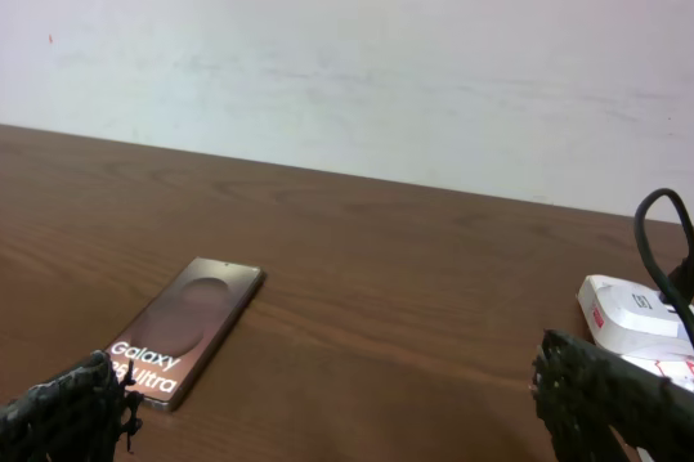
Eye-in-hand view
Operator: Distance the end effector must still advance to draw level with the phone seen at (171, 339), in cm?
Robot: Roughly 19.3 cm.
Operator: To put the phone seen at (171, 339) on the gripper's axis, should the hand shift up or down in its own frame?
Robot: For pointing at the phone seen at (171, 339), the required vertical shift in the tool frame is down.
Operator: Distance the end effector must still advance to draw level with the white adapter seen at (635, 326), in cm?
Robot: Roughly 16.2 cm.
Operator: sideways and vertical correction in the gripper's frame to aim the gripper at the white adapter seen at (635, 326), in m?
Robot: Go 0.222 m to the right and 0.109 m down.
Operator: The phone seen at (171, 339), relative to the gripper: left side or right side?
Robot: Confirmed: left.
